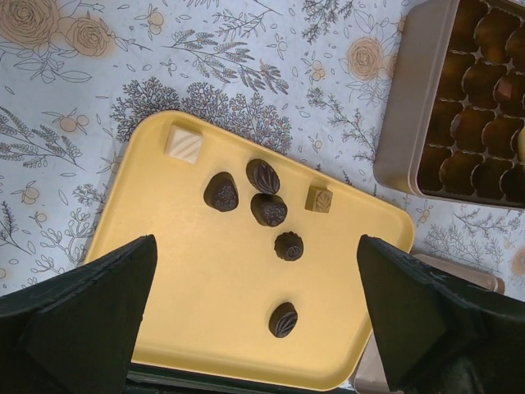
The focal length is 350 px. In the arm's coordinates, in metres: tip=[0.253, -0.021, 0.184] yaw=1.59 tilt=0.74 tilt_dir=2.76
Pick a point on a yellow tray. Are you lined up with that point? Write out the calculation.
Yellow tray: pixel (225, 281)
Spot straight below the gripper: (196, 185)
Offset right in the image ≈ 0.024 m
Offset up in the image ≈ -0.094 m
Image right, in the arm's axes = (cos(yaw), sin(yaw)) = (cos(1.59), sin(1.59)) = (-0.019, 1.000)
Image up, in the arm's axes = (-sin(yaw), cos(yaw)) = (-1.000, -0.019)
Move = offset right · image right + offset up · image up = 0.024 · (-0.019, 1.000) + (-0.094) · (-1.000, -0.019) = (0.094, 0.026) m
Target = tip + move = (0.253, -0.021) + (0.094, 0.026) = (0.347, 0.005) m
Length of the move = √(0.094² + 0.026²) = 0.098 m
Lined up (within 0.02 m)? 0.098 ≥ 0.02, so no
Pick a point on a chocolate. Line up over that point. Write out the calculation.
Chocolate: pixel (220, 192)
Spot straight below the gripper: (196, 185)
Offset right in the image ≈ 0.018 m
Offset up in the image ≈ -0.005 m
Image right, in the arm's axes = (cos(yaw), sin(yaw)) = (cos(1.59), sin(1.59)) = (-0.019, 1.000)
Image up, in the arm's axes = (-sin(yaw), cos(yaw)) = (-1.000, -0.019)
Move = offset right · image right + offset up · image up = 0.018 · (-0.019, 1.000) + (-0.005) · (-1.000, -0.019) = (0.005, 0.018) m
Target = tip + move = (0.253, -0.021) + (0.005, 0.018) = (0.258, -0.003) m
Length of the move = √(0.005² + 0.018²) = 0.019 m
Lined up to begin with (within 0.02 m)? 0.019 < 0.02, so yes
